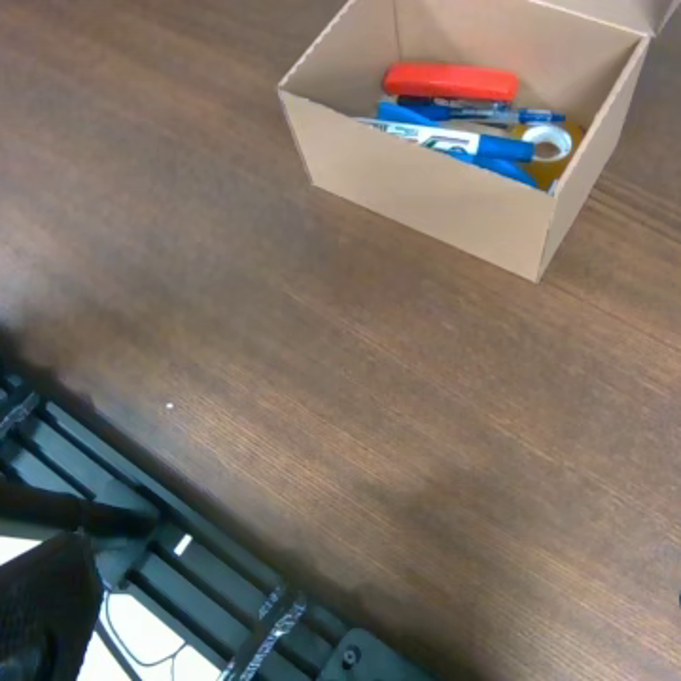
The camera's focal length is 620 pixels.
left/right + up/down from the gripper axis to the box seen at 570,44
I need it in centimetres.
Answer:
right by 11.4 centimetres; up by 8.0 centimetres
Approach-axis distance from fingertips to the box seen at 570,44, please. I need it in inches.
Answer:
14.9 inches
